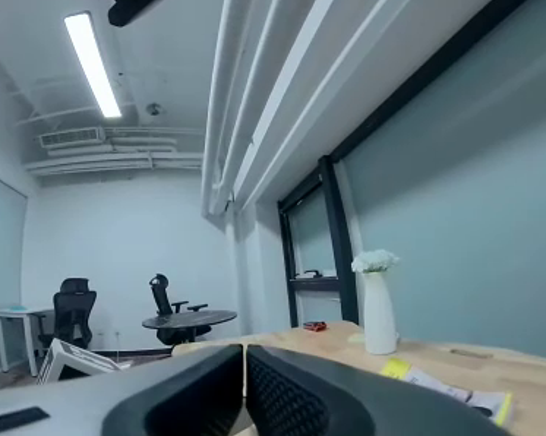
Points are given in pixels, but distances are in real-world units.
Q: how far between the spot at [95, 284] and the spot at [179, 228]
A: 1.39 metres
Q: Is the spot at [179, 228] or the spot at [252, 182] the nearer one?
A: the spot at [252, 182]
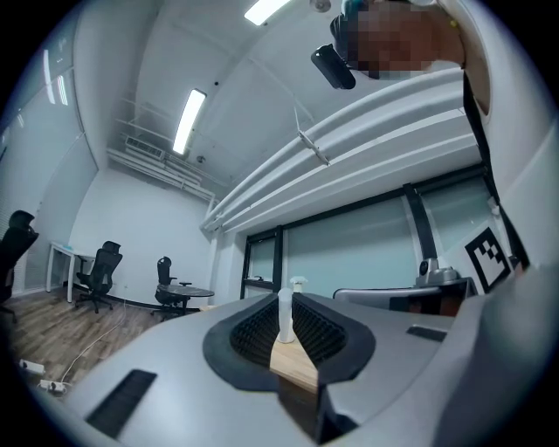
Q: how far between the spot at [241, 155] and the spot at [243, 253]
A: 1.97 metres
Q: Is the spot at [241, 155] or the spot at [370, 164] the nearer one?
A: the spot at [370, 164]
